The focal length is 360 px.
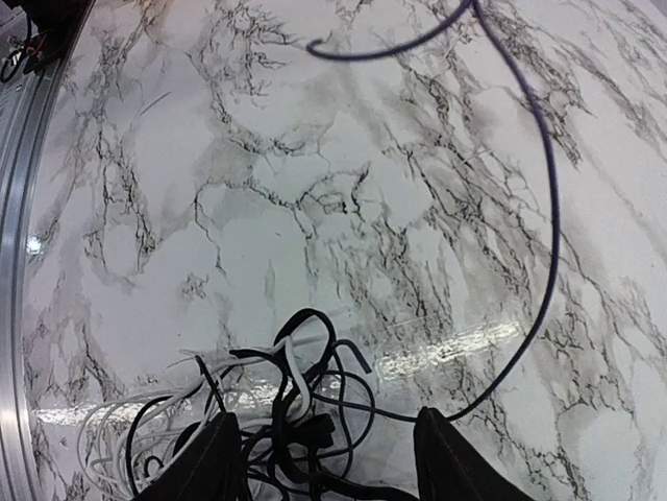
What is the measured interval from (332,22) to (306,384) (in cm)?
25.2

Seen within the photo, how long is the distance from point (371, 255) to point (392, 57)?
0.144m

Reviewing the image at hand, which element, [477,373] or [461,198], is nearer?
[477,373]

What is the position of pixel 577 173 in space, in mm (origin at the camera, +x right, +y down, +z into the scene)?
(155, -45, 180)

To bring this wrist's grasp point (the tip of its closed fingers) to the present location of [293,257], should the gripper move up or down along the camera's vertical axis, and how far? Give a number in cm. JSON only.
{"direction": "up", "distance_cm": 4.7}

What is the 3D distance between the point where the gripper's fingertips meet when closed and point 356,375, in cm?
6.7

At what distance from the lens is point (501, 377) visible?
150 mm

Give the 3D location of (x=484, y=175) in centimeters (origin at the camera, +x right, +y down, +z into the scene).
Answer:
(8.9, -4.0, 18.5)

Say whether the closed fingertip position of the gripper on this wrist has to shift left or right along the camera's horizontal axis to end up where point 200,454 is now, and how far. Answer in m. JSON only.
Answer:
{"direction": "left", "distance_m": 0.029}

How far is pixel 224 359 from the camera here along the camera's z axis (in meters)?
0.167

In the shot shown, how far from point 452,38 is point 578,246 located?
0.173 m

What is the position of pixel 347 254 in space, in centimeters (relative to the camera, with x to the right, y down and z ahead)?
(1.1, 0.3, 17.8)

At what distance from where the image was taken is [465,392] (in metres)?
0.150

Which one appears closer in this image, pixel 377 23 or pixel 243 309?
pixel 243 309

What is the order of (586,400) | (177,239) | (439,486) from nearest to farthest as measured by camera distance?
(439,486), (586,400), (177,239)

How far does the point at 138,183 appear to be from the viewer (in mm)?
208

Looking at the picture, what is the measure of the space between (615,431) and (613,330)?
0.056m

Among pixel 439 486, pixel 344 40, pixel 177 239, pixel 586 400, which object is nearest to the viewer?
pixel 439 486

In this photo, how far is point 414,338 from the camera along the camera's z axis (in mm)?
161

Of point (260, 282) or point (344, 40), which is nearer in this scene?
point (260, 282)

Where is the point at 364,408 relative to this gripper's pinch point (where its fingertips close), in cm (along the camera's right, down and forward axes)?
(1.7, 2.1, 5.9)

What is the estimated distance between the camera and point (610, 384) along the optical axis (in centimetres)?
13.9

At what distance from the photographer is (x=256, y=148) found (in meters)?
0.206

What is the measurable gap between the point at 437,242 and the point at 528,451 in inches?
4.58

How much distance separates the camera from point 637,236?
0.534 feet

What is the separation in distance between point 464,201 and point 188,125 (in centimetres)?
17.9

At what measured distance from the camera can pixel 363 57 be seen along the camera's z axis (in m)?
0.225
